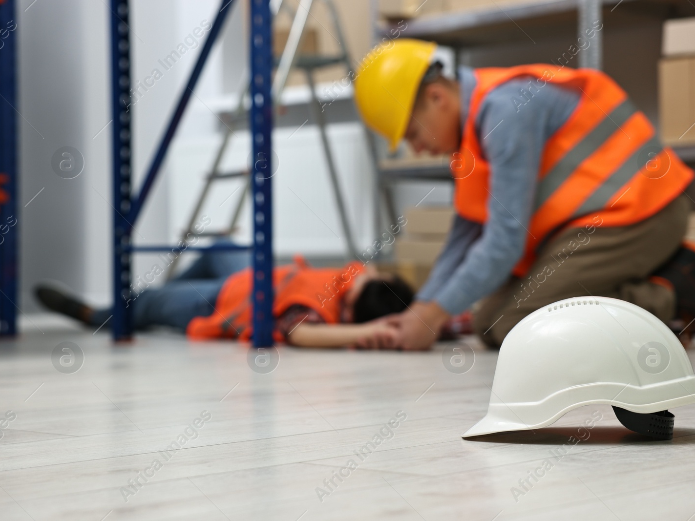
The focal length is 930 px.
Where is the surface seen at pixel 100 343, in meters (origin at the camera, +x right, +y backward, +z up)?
(-0.78, -2.92, -0.26)

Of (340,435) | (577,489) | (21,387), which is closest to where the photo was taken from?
(577,489)

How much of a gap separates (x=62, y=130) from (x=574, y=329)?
15.2ft

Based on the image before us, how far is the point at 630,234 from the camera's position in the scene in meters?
2.34

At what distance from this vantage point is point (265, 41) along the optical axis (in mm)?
2554

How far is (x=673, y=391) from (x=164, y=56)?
4277 millimetres

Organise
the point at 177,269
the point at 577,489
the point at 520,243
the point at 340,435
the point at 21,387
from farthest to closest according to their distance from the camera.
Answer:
the point at 177,269, the point at 520,243, the point at 21,387, the point at 340,435, the point at 577,489

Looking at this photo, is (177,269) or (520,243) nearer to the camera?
(520,243)

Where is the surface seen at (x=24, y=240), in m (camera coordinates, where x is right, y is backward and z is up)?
(-1.80, -5.18, 0.11)

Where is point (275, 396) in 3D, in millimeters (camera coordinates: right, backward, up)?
(-122, -1559, -228)

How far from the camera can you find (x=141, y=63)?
4954 mm

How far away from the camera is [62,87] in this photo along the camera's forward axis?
519cm

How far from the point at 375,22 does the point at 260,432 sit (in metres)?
2.97

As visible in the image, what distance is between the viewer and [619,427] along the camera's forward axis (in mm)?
1182

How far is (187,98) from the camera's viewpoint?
2.88m

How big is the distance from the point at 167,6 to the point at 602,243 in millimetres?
3268

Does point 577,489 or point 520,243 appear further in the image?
point 520,243

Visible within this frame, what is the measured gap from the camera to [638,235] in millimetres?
2345

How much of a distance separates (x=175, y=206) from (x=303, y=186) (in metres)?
0.80

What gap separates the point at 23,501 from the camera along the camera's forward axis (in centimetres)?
82

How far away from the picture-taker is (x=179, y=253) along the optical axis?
3110 millimetres

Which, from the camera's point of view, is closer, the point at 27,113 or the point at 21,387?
the point at 21,387

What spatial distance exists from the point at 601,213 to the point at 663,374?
1362 millimetres
